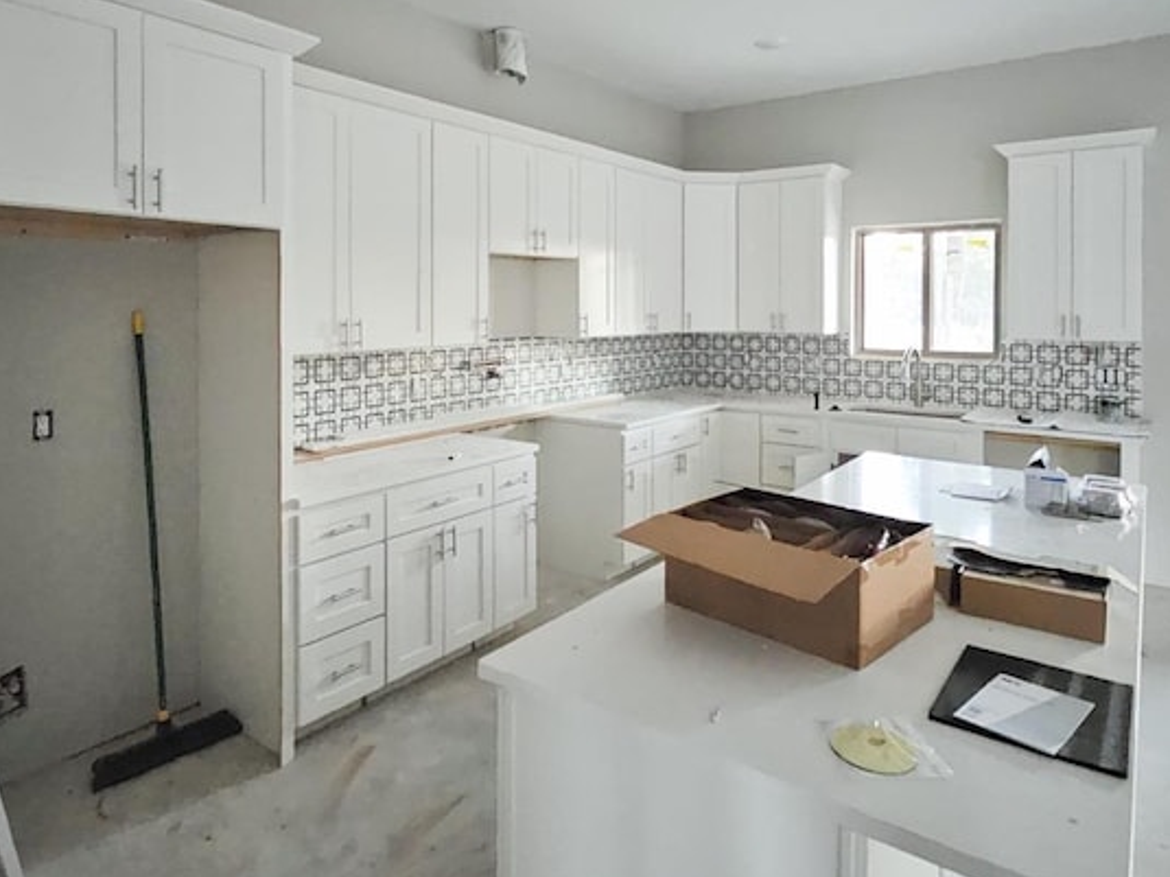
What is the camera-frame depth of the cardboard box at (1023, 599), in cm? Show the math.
Edge pixels: (940, 580), (1107, 617)
Physical size across the line of sight ≈ 33.3 cm
Size in pixels = √((1107 − 940)² + (617 − 580)²) = 171 px
Focal length ≈ 790 px
Distance = focal length × physical size ÷ size in pixels = 790 × 33.3 ÷ 171 = 153.8 cm
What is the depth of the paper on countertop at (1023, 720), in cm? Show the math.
Edge pixels: (953, 716), (1093, 706)
Physical size across the line of sight ≈ 21.4 cm
Size in pixels = √((1093 − 953)² + (716 − 706)²) = 140 px
Distance = focal length × physical size ÷ size in pixels = 790 × 21.4 ÷ 140 = 120.8 cm
